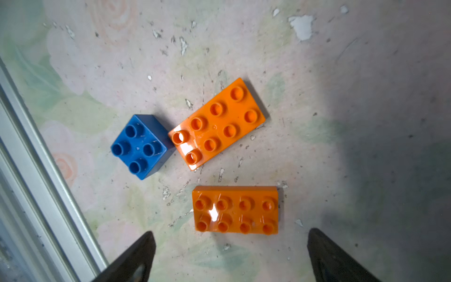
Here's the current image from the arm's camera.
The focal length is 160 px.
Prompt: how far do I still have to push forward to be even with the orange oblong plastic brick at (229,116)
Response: 0.042 metres or so.

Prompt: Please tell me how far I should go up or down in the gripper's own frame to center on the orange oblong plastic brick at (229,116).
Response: Shift 0.056 metres up.

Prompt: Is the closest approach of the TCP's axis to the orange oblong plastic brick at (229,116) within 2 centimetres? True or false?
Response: false

